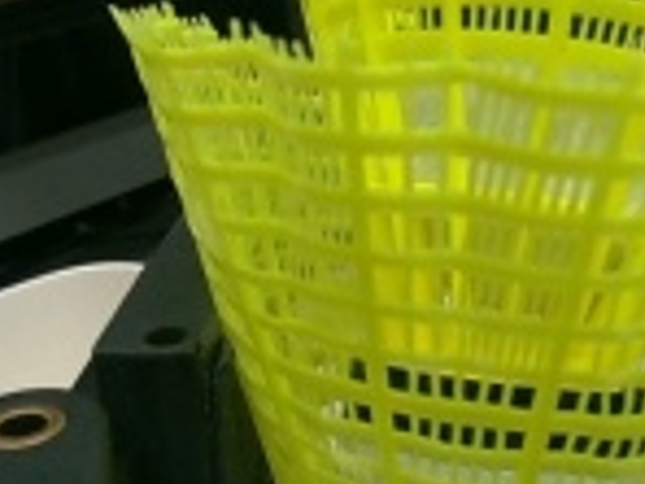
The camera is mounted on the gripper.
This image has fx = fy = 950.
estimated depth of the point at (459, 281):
6.0 cm
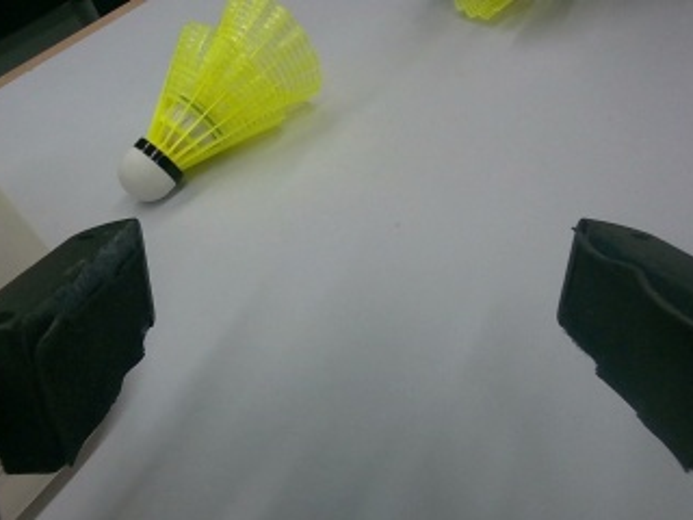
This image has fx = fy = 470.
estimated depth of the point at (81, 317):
7.1 cm
